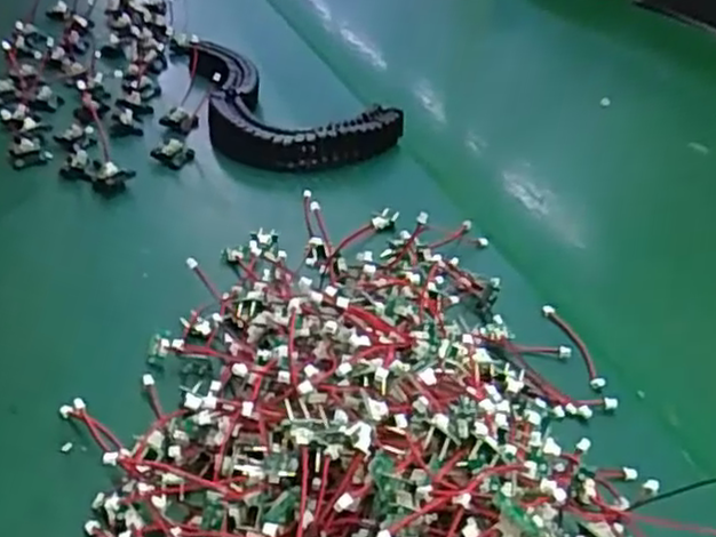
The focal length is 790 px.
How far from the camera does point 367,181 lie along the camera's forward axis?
527mm

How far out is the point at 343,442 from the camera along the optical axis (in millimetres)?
273

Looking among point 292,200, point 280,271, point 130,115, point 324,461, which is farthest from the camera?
point 130,115

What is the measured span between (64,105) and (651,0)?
67.8 cm

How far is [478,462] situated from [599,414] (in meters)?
0.103

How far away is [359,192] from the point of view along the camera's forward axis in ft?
1.726

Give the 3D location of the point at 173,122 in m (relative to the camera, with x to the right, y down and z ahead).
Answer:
(-0.132, -0.104, 0.552)

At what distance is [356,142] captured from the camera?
523 mm

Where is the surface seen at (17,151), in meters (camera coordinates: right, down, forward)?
(-0.229, -0.079, 0.513)

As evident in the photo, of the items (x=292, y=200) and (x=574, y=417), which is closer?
(x=574, y=417)

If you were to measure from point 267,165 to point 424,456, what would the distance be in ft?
0.954

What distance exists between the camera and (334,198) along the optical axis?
0.519m

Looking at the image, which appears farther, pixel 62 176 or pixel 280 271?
pixel 62 176

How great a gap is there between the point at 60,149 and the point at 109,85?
85 mm

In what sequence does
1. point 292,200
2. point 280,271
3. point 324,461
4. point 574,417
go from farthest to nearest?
point 292,200
point 280,271
point 574,417
point 324,461

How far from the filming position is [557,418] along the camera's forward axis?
0.351 metres

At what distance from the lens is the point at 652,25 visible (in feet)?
3.157

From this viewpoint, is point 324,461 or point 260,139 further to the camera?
point 260,139

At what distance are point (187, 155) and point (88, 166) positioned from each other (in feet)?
0.209

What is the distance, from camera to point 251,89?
1.874 ft

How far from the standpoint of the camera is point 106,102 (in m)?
0.573

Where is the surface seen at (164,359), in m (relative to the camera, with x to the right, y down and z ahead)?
(-0.090, 0.042, 0.364)

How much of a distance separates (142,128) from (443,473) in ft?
1.214
